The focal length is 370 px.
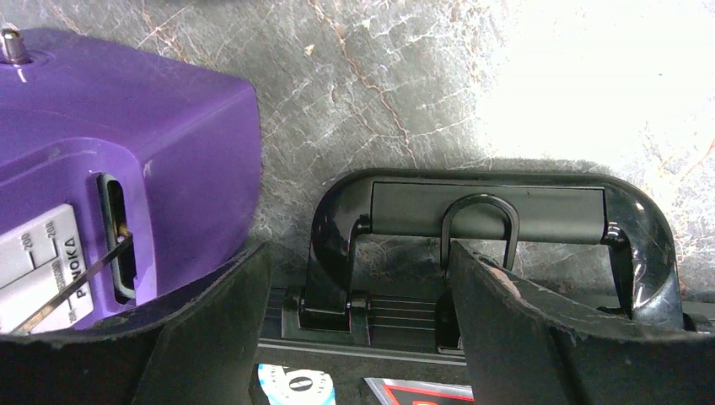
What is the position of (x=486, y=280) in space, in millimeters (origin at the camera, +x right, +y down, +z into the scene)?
(34, 21, 101)

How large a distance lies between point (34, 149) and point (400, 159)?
0.391 feet

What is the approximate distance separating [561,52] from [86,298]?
180mm

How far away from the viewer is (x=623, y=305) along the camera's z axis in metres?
0.135

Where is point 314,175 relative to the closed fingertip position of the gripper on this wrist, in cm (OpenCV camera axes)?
(-2.0, -3.1, 1.8)

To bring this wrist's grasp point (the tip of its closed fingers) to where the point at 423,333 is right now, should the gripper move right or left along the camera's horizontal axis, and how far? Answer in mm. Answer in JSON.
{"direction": "right", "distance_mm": 26}

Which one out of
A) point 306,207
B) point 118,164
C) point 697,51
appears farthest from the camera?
point 306,207

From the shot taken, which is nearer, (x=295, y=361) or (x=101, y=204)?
(x=101, y=204)

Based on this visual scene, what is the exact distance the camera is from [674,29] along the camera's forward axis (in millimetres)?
122

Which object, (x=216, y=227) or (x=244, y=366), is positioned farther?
(x=216, y=227)

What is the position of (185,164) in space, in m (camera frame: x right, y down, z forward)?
(-0.057, -0.012, 0.117)

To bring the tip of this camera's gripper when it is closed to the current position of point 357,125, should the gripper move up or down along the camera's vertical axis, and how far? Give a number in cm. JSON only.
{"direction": "up", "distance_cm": 5.1}

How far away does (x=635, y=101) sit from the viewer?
134mm

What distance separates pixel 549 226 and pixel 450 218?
1.47 inches

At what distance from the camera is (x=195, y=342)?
7.7cm

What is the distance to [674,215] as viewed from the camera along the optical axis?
153mm

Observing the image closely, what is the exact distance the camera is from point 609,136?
0.141 meters

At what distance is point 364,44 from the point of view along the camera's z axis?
0.137 meters

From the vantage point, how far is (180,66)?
0.472 feet

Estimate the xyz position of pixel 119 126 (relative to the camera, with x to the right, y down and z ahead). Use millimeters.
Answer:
(-70, -22, 103)

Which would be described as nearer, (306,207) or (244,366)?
(244,366)

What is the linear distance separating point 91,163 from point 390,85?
0.335 feet

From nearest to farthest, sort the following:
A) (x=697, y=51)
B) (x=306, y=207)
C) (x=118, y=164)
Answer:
(x=118, y=164) → (x=697, y=51) → (x=306, y=207)

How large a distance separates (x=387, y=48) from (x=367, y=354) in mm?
118

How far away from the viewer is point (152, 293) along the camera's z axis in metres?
0.122

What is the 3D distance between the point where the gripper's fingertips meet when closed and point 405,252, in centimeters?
4.0

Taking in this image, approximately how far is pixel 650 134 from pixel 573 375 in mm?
121
